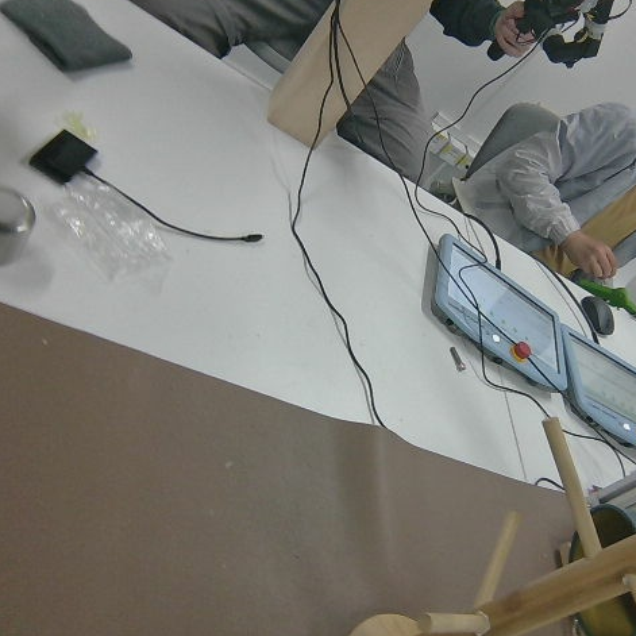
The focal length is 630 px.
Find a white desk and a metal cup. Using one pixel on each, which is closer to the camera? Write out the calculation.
White desk: pixel (249, 301), depth ≈ 78.3 cm
Metal cup: pixel (2, 224), depth ≈ 56.7 cm
Depths: 56.7 < 78.3
Closer: metal cup
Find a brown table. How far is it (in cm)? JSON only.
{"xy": [181, 504], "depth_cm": 45.8}
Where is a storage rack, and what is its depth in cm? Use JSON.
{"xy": [612, 573], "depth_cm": 33.4}
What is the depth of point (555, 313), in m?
1.256
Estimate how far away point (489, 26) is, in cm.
130.8
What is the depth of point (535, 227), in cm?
158.5
